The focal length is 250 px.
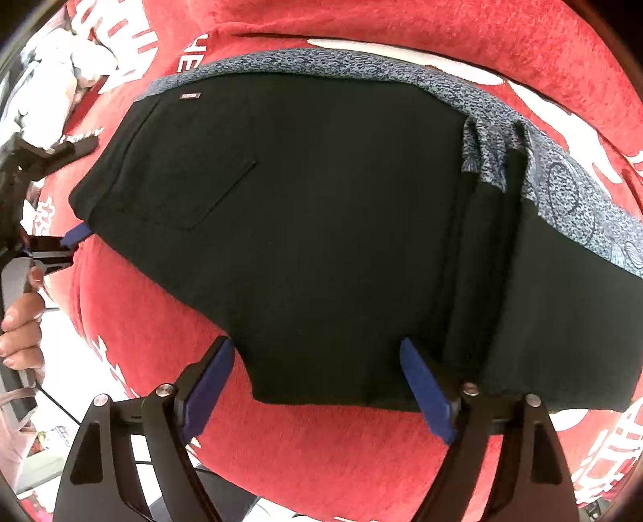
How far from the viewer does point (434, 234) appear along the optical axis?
111mm

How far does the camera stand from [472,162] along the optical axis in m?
0.106

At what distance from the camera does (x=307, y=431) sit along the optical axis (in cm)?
12.3

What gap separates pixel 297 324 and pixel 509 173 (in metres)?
0.142

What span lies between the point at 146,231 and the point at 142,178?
0.151 ft

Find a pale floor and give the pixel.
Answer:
(63, 399)

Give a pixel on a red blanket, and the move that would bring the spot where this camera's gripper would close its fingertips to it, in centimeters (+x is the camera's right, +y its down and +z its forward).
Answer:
(322, 454), offset (0.2, 7.8, -0.8)

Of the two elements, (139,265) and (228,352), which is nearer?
(228,352)

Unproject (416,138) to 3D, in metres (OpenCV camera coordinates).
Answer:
(0.054, -0.072, 0.115)

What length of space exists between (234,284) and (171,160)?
0.106m

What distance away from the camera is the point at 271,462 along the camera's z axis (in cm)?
12.7

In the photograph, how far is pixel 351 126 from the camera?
0.121 meters

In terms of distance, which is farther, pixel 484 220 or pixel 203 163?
pixel 203 163

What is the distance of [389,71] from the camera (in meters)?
0.114

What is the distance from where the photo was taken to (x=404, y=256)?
0.373 ft

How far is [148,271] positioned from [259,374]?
0.346ft

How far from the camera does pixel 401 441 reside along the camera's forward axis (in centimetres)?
11.3

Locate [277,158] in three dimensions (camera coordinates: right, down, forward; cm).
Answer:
(-2.3, -6.3, 13.0)

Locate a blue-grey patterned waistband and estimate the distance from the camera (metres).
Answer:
[362, 66], 0.117 metres
